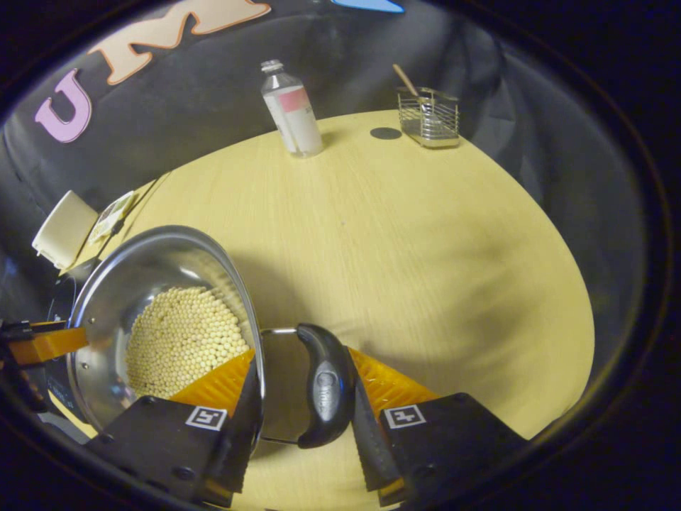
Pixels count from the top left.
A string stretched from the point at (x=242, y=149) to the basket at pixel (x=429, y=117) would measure 360 millimetres.
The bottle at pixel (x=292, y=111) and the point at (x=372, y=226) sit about 212 millimetres from each other.
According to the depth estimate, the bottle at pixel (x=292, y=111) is 249 millimetres from the camera.
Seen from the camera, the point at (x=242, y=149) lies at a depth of 390 millimetres.
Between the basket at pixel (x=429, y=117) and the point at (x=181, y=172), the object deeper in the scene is the point at (x=181, y=172).
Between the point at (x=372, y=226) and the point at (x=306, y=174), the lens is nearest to the point at (x=372, y=226).
